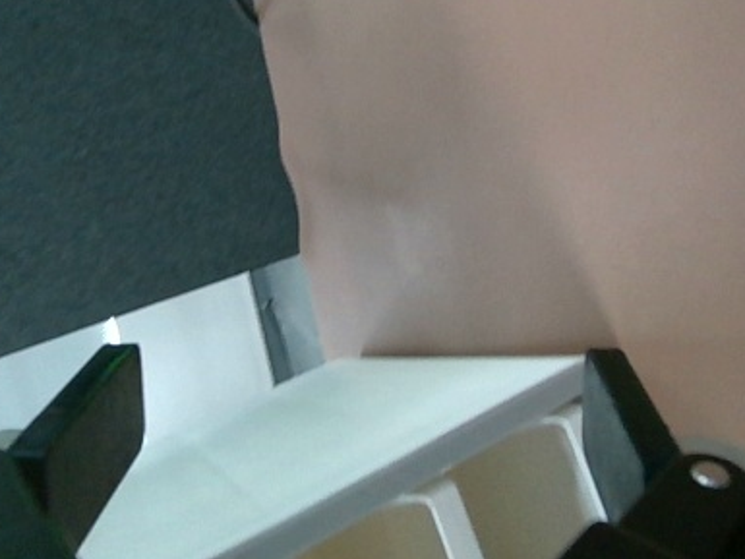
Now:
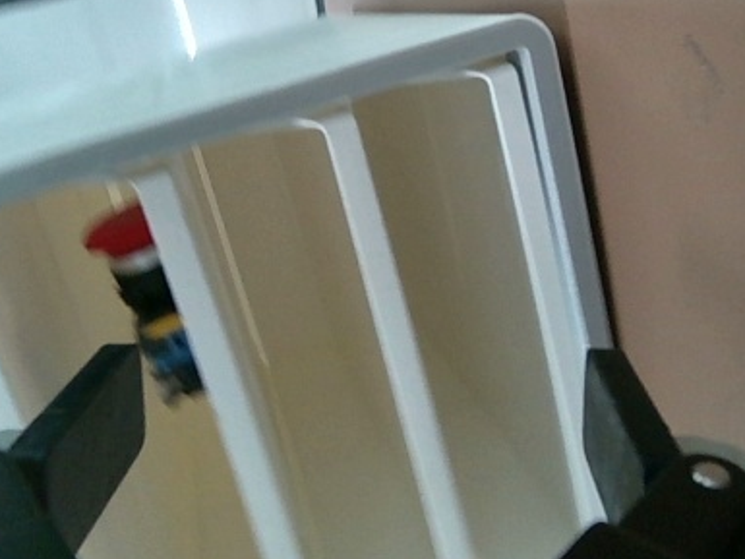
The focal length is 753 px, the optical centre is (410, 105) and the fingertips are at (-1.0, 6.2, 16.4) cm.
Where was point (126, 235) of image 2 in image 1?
out of view
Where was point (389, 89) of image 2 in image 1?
[486, 449]
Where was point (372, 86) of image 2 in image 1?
[472, 449]
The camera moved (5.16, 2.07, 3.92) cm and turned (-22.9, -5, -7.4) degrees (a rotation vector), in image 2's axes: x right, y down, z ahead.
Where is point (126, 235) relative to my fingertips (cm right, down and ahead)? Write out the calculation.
Same point in image 1: out of view, so can't triangulate
Depth by eye ≈ 28.0 cm
Right of the camera = (x − centre x) × depth ÷ focal length = (126 − 410) × 28.0 ÷ 753 = -10.6 cm
Down from the camera = (y − centre y) × depth ÷ focal length = (235 − 105) × 28.0 ÷ 753 = 4.8 cm
From the fingertips = (right, down, depth) − fingertips = (-10.6, 4.8, 28.0) − (-1.0, 6.2, 16.4) = (-9.6, -1.4, 11.6) cm
Between the fingers? no
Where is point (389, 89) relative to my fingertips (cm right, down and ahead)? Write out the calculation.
Same point in image 1: (486, 449)
Lens distortion: small
With the camera's turn undone = (486, 449) rotated by (22.9, 5, 7.4) degrees = (521, 139)
Disparity in x = 521 − 389 = 132 px
Pixels from centre = 521 − 410 = 111 px
Depth = (focal length × move right − pixels from centre × move ahead) ÷ disparity = (753 × 5.16 − 111 × 3.92) ÷ 132 = (3885.48 − 435.12) ÷ 132 = 3450.36 ÷ 132 = 26.1 cm
Right of the camera = (x − centre x) × depth ÷ focal length = (389 − 410) × 26.1 ÷ 753 = -0.7 cm
Down from the camera = (y − centre y) × depth ÷ focal length = (89 − 105) × 26.1 ÷ 753 = -0.6 cm
From the fingertips = (right, down, depth) − fingertips = (-0.7, -0.6, 26.1) − (-1.0, 6.2, 16.4) = (0.3, -6.8, 9.7) cm
Between the fingers? no
